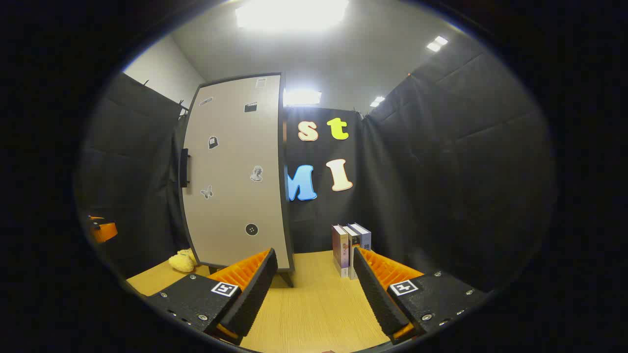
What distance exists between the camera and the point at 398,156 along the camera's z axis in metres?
0.903

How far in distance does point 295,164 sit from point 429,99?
109.3 centimetres

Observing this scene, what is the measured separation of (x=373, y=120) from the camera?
1.164m

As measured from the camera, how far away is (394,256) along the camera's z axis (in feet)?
2.749

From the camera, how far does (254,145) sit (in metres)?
0.444

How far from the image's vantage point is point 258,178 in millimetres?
443

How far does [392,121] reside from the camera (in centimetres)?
93.3

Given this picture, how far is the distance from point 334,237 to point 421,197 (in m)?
0.558

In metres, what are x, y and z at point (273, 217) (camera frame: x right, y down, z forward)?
(-0.126, 0.127, 0.445)

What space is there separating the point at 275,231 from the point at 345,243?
0.912ft

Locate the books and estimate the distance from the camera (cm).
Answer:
(353,244), 51.2 cm

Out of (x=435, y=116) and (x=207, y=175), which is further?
(x=435, y=116)

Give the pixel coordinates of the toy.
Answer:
(182,261)

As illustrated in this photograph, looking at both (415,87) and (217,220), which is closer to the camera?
(217,220)

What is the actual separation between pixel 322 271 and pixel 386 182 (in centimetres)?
78.0

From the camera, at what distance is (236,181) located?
43.6 centimetres

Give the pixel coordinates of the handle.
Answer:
(185, 168)

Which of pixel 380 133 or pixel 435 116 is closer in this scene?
pixel 435 116

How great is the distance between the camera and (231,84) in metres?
0.440

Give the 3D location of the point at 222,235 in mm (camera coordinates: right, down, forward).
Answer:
(-307, 207, 424)
